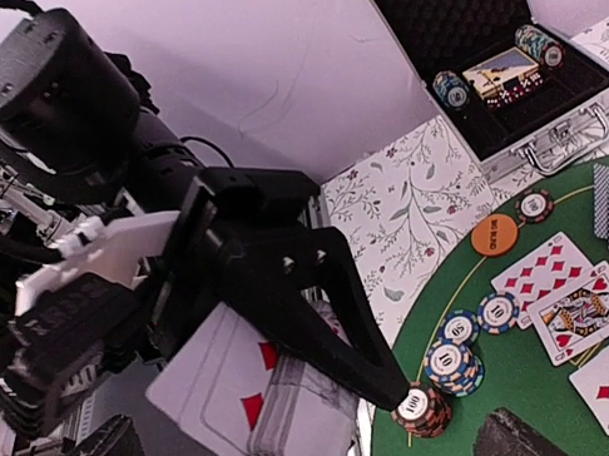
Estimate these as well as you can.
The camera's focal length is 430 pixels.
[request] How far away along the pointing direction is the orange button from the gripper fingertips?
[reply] 28.8 cm
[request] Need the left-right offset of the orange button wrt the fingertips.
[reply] 18.9 cm to the right
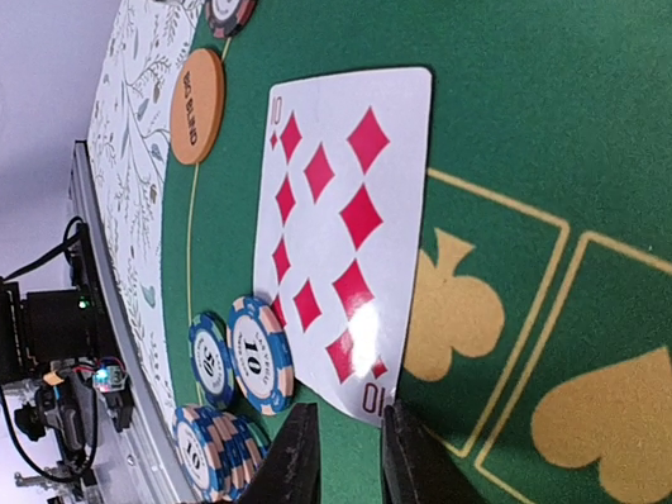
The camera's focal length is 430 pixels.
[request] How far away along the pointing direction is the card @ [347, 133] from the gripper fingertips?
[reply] 3.9 cm
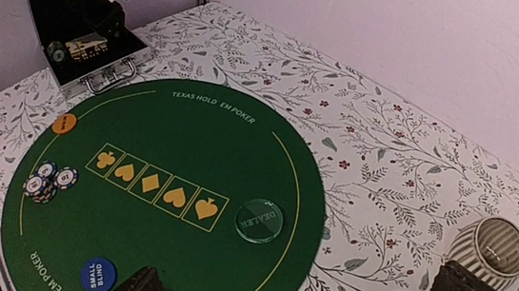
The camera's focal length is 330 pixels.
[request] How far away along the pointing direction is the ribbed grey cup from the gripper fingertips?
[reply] 18.5 cm
